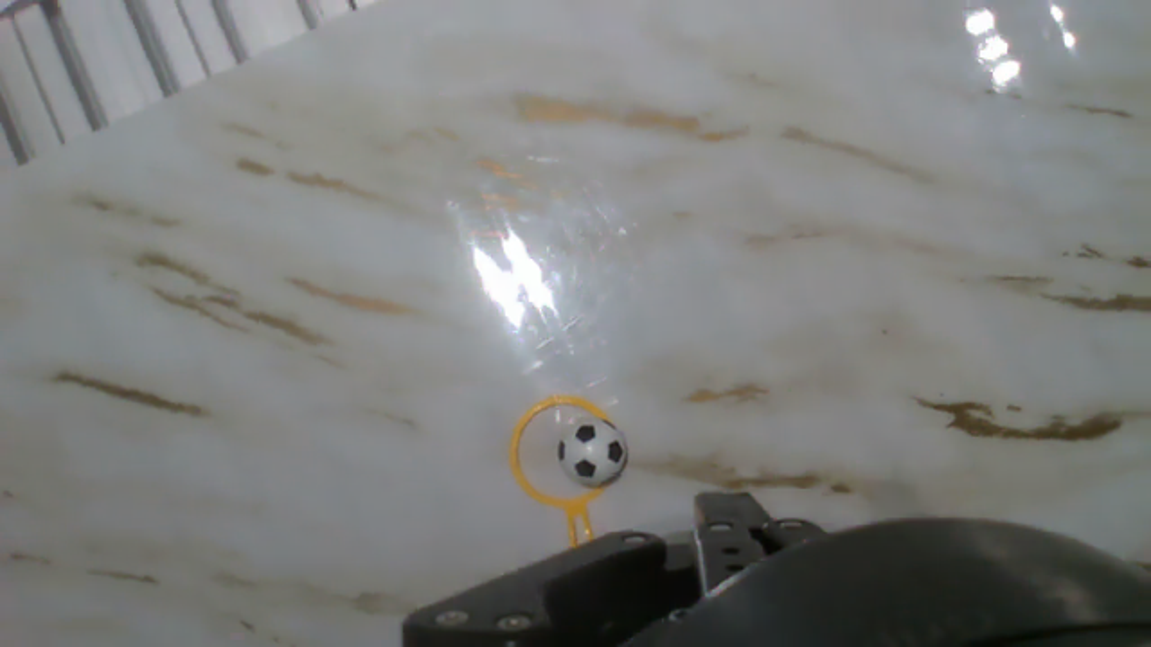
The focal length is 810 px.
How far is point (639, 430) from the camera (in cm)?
44.5
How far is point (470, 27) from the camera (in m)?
0.459
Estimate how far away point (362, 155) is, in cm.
45.4
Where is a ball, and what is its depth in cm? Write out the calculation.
Pixel: (594, 446)
Edge pixels: (567, 433), (619, 472)
Apparent span = √((619 − 567)² + (472 − 433)²) = 65 px
Real span ≈ 3.3 cm
Distance = focal length × real span / apparent span = 810 × 3.3 / 65 = 41.1 cm
